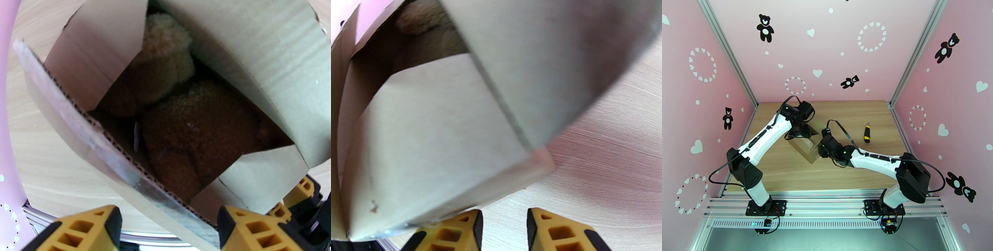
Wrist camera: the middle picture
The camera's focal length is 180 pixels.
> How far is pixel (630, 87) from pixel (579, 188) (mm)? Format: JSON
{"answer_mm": 158}
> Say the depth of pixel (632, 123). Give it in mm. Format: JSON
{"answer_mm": 176}
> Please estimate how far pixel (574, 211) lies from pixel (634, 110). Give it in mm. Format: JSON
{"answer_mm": 152}
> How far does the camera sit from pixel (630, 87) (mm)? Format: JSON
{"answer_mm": 187}
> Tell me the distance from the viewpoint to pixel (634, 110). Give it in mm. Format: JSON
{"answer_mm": 179}
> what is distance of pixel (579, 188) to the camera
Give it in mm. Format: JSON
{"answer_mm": 177}
